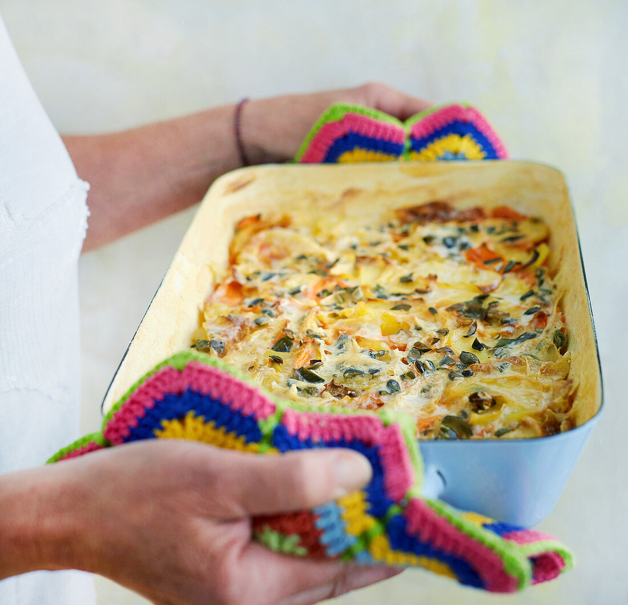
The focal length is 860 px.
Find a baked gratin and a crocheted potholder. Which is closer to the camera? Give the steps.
Baked gratin: pixel (402, 317), depth ≈ 50.2 cm
Crocheted potholder: pixel (350, 517), depth ≈ 36.5 cm
Comparison: 36.5 < 50.2
Closer to the camera: crocheted potholder
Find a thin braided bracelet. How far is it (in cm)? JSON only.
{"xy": [238, 133], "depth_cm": 65.3}
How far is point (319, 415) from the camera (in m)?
0.38
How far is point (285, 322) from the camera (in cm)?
50.9
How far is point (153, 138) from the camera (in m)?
0.65
